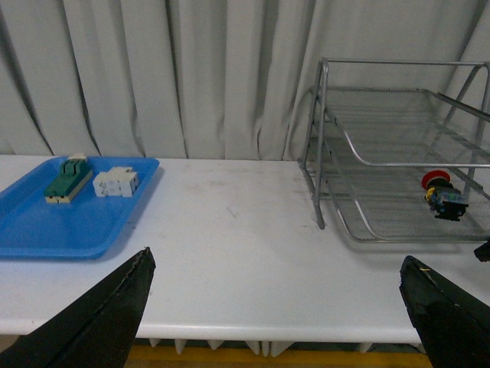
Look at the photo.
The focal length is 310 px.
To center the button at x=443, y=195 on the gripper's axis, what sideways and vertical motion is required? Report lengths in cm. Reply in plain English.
Move 25.2 cm right and 13.8 cm down.
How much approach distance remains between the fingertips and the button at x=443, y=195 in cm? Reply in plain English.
26.1 cm along the approach axis.
